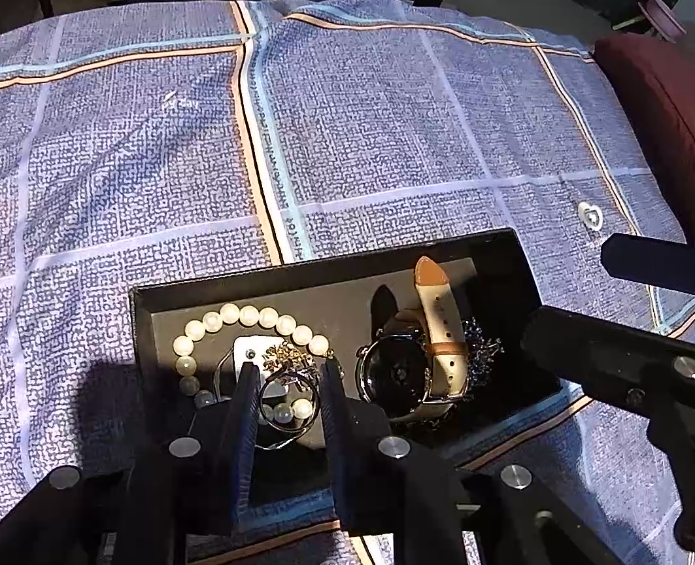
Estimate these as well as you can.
Please report the distance between the lens and the black tray @ (507,252).
=> Roughly 22.0 centimeters.
Please give distance of the black tray @ (507,252) from point (248,356).
=> I'd say 15.4 centimeters.
Which is the far one, the blue checked bedspread @ (135,193) or point (55,341)?
=> I'd go with the blue checked bedspread @ (135,193).
Not the pixel distance, the real one: how far is the tan-strapped watch @ (435,343) from the blue checked bedspread @ (135,193)?
=> I get 17.2 centimeters.
Which is at less depth: the tan-strapped watch @ (435,343) or point (246,387)?
=> Point (246,387) is nearer the lens.
